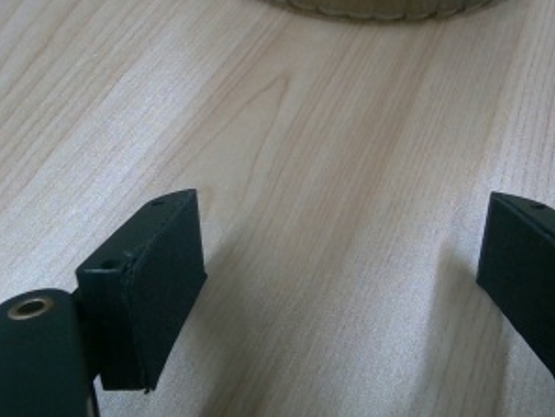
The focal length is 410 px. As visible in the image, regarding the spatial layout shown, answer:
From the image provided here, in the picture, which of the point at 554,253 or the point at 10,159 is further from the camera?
the point at 10,159

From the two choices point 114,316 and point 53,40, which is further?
point 53,40

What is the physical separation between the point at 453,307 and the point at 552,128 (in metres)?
0.07

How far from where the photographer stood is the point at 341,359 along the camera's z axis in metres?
0.09

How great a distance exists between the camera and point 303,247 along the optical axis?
0.353 feet

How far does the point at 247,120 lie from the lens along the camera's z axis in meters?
0.13

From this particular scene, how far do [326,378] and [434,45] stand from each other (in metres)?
0.12

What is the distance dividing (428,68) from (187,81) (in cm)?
8.2

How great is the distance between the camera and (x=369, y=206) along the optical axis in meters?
0.11

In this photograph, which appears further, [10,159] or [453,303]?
[10,159]

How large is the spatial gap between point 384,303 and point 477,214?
38 mm

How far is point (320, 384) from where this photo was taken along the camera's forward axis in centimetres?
9.1

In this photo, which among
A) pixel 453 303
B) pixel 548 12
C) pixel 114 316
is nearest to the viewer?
pixel 114 316

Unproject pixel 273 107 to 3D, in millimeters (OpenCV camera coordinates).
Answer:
(-1, -32, 130)

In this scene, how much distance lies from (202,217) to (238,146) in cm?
2.5

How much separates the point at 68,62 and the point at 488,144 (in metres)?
0.14

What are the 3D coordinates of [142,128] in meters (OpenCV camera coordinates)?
(-0.041, -0.025, 0.129)

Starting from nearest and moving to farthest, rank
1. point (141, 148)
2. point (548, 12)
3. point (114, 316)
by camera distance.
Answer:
point (114, 316) → point (141, 148) → point (548, 12)

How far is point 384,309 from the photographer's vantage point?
0.10 meters

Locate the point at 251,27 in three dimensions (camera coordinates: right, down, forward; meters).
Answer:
(-0.009, -0.065, 0.148)

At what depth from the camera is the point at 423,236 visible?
0.11 meters

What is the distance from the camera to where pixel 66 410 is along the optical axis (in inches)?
1.74

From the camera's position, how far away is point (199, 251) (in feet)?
0.29
